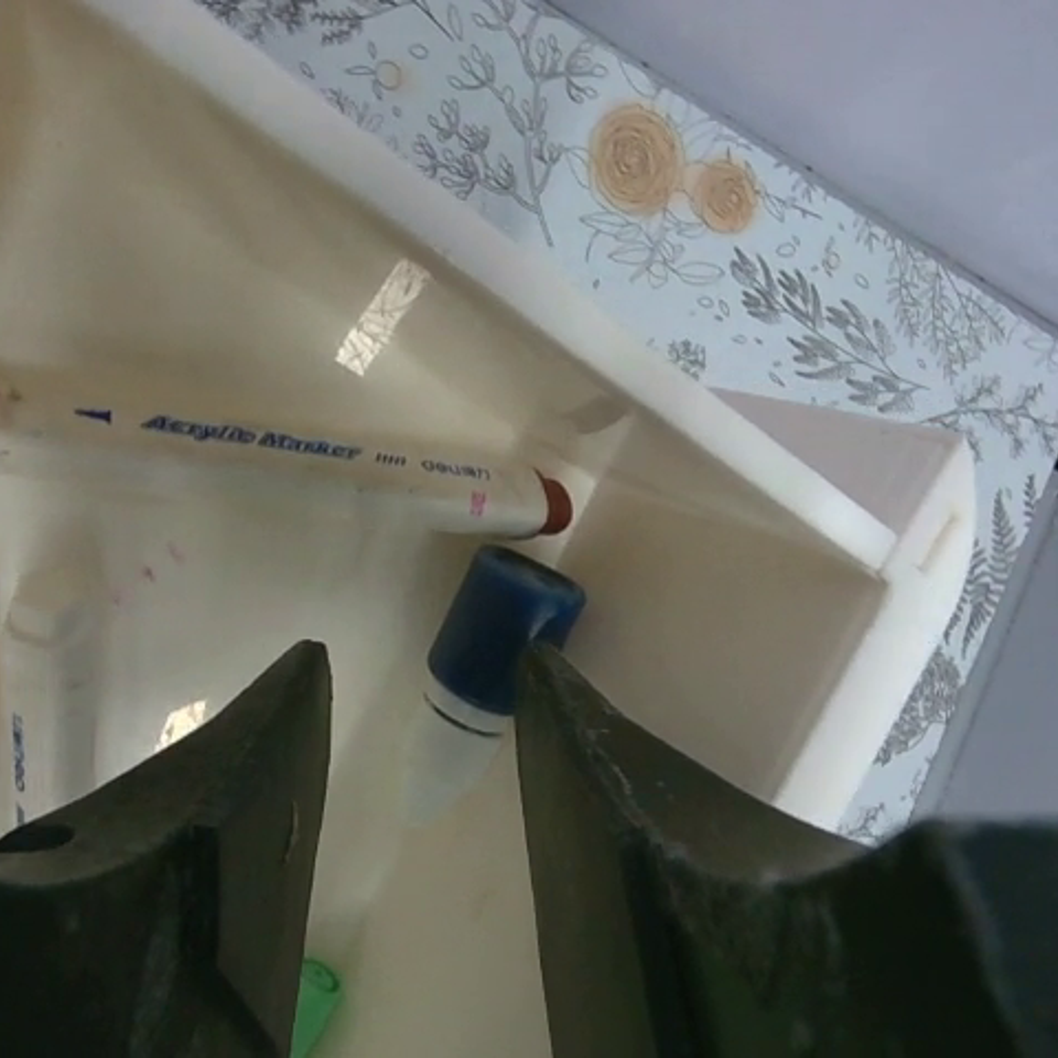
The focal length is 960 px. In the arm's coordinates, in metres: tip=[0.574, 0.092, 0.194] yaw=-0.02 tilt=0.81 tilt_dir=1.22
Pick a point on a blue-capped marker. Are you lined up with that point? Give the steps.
Blue-capped marker: at (516, 605)
Spot straight below the gripper: (381, 628)
Offset right in the image ≈ 0.016 m
Offset up in the image ≈ 0.007 m
Image right, in the arm's axes = (cos(yaw), sin(yaw)) = (cos(-0.02), sin(-0.02)) = (1.000, -0.020)
Image up, in the arm's axes = (-sin(yaw), cos(yaw)) = (0.020, 1.000)
Move = offset right · image right + offset up · image up = 0.016 · (1.000, -0.020) + 0.007 · (0.020, 1.000) = (0.016, 0.007) m
New position = tip + move = (0.574, 0.092) + (0.016, 0.007) = (0.590, 0.099) m
Length of the move = √(0.016² + 0.007²) = 0.017 m
Lined up (within 0.02 m)? 0.017 < 0.02, so yes
